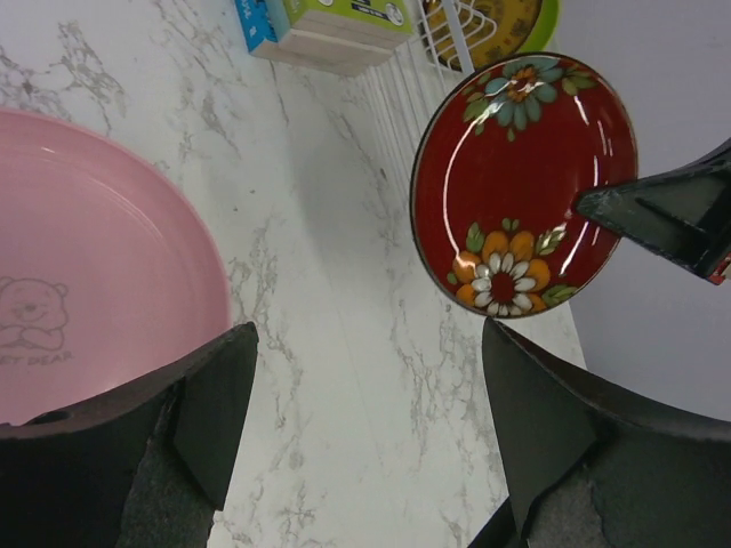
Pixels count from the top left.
depth of the point at (363, 34) (mm): 392
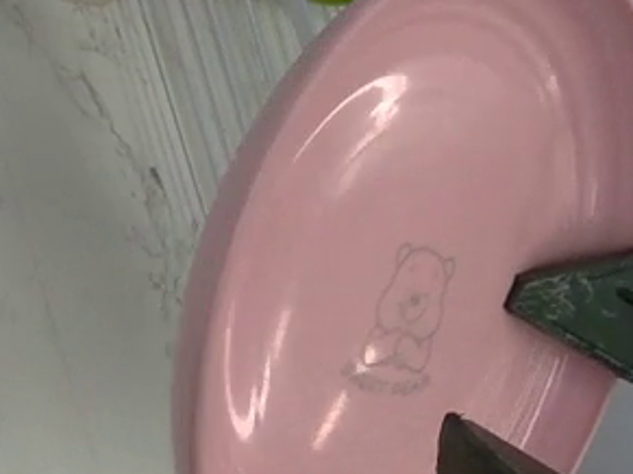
depth of the point at (355, 20) (mm): 173
